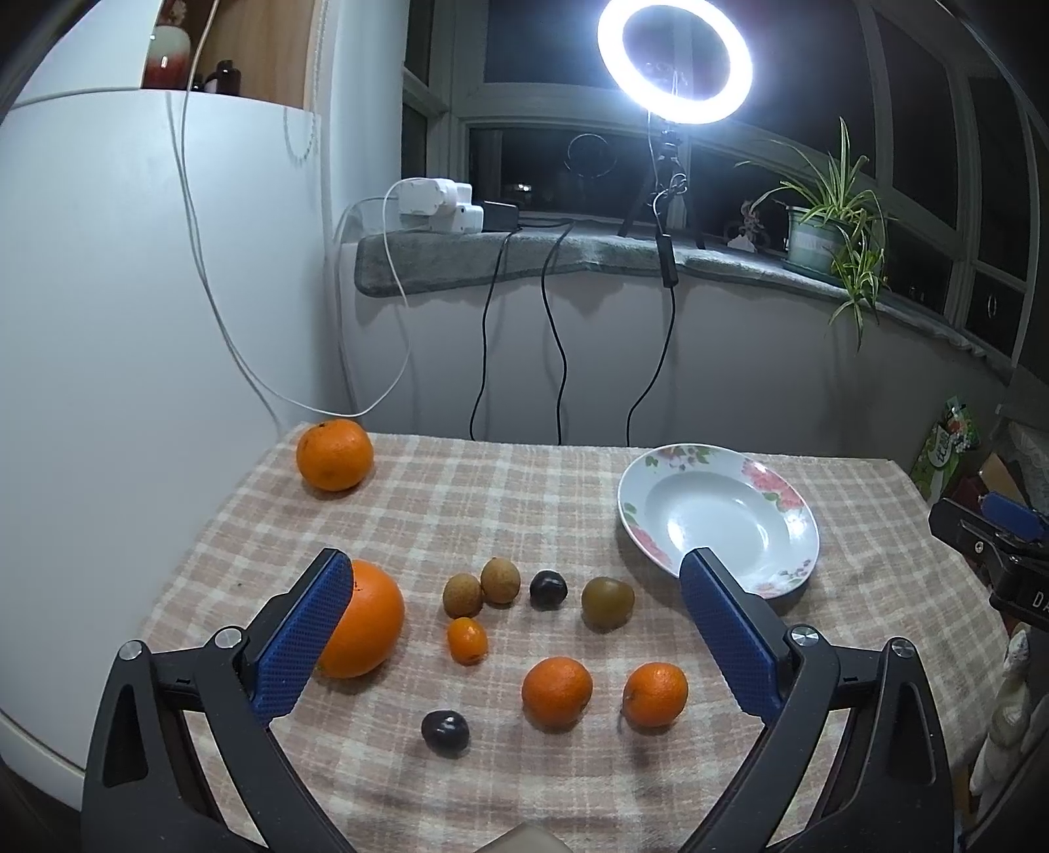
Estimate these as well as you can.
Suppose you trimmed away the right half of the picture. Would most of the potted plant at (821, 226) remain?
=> no
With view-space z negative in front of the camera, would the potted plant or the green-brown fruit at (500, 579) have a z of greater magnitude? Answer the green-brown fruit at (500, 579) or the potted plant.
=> the potted plant
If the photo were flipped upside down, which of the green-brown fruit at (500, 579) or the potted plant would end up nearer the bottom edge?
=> the potted plant
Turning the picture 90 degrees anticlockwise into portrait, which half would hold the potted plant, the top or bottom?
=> top
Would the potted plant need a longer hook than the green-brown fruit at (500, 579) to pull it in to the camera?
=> yes
